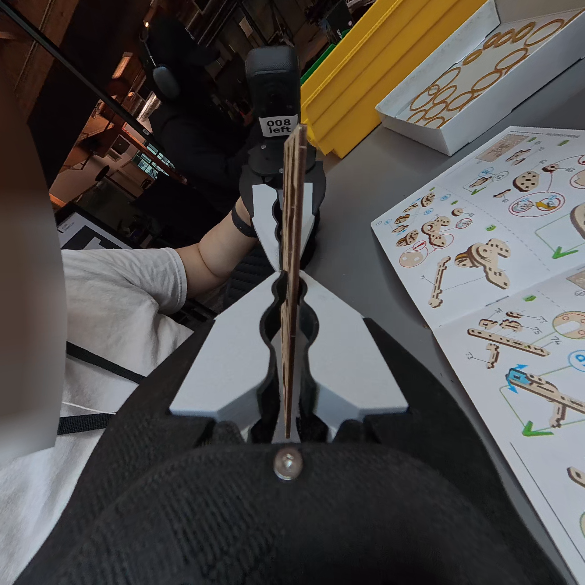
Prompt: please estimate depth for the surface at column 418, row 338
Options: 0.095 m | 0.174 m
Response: 0.174 m

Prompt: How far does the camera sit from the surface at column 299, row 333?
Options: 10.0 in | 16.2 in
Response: 10.0 in

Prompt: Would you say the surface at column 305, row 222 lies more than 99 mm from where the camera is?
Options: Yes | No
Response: Yes

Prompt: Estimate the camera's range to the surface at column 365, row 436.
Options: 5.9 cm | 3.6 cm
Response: 5.9 cm

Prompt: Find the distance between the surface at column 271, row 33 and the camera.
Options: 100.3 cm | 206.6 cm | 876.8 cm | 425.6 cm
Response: 425.6 cm

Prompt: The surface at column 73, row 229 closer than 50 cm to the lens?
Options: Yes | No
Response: No

